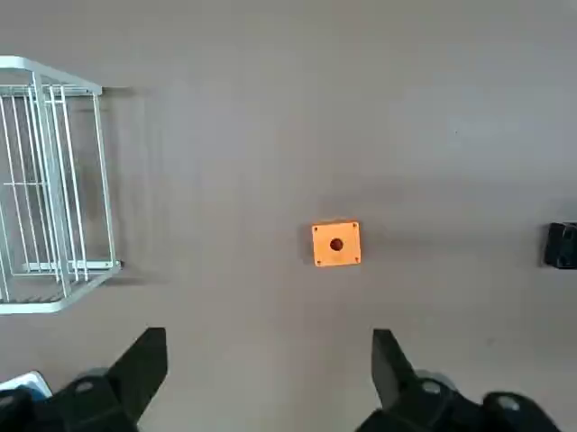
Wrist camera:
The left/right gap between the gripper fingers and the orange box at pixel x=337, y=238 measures 81 millimeters to the right.
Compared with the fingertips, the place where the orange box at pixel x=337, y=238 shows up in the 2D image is higher.
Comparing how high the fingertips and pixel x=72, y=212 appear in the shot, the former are lower.
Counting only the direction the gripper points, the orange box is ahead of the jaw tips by 433 millimeters.
